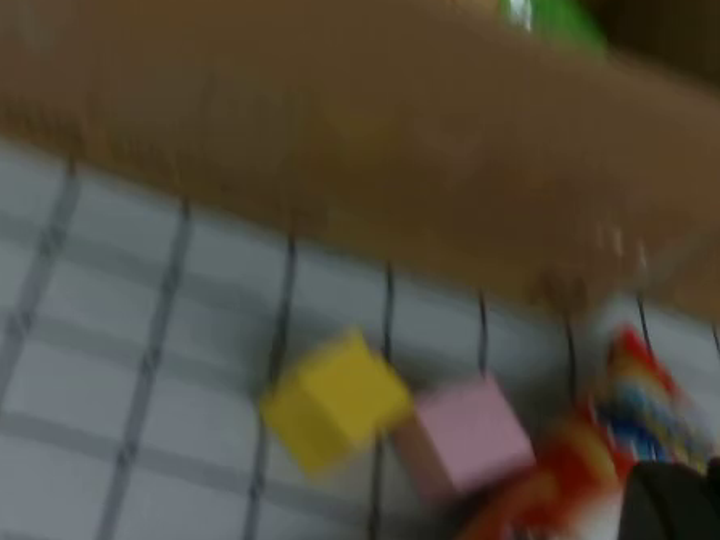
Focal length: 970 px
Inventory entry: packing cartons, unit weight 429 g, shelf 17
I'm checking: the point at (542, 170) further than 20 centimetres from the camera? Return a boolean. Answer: true
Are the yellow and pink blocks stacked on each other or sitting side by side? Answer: They are sitting side by side on the grid-patterned surface.
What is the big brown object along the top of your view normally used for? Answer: It looks like a cardboard box, which is normally used for storing or carrying things.
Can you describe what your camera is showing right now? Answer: I see a blurry, tilted view of a white surface with a dark grid pattern, with a brown cardboard-like box across the top. Below the box are a yellow block, a pink block and some shiny red packaging with blue and white parts. Something bright green shows at the top edge, and a dark shape, possibly part of my gripper, is in the bottom right corner.
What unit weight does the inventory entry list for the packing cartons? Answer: 429 g
